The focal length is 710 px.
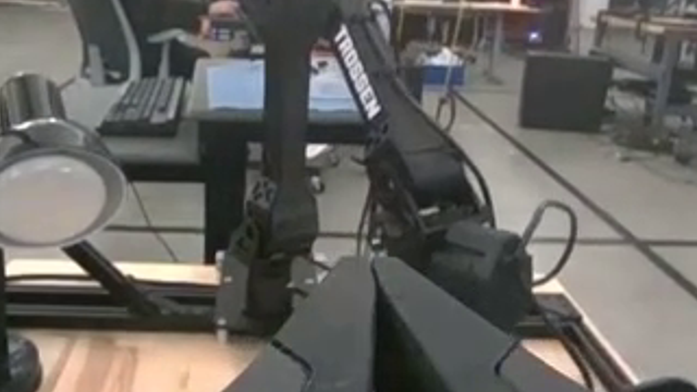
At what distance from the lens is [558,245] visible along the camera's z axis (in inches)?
128.75

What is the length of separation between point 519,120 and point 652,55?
95.6 centimetres

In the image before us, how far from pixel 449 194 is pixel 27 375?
0.445m

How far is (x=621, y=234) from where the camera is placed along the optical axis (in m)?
3.475

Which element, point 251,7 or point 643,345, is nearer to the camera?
point 251,7

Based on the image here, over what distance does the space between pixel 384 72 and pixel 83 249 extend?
0.402m

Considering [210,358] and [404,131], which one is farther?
[210,358]

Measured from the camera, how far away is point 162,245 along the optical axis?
272.3 centimetres

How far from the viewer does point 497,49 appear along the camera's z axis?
4.876m

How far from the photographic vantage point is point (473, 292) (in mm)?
563

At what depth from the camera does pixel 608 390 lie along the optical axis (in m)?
0.779

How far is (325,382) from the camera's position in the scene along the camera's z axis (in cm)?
6.8

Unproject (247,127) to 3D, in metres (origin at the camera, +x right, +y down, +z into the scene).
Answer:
(-0.195, -0.132, 1.343)

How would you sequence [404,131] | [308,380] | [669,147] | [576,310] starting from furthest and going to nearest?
[669,147] → [576,310] → [404,131] → [308,380]

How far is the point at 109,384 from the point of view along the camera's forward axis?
0.721 metres

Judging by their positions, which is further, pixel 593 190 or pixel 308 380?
pixel 593 190

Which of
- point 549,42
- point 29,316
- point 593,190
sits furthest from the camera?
point 549,42

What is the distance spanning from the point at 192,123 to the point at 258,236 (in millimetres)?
665

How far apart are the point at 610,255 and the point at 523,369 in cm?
338.0

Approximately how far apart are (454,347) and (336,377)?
0.015 meters

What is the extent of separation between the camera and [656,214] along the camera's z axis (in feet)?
12.223

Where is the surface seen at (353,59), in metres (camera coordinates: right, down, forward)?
(0.004, -0.121, 0.627)

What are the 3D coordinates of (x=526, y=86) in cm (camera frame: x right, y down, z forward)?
(120.3, -75.6, 489.4)
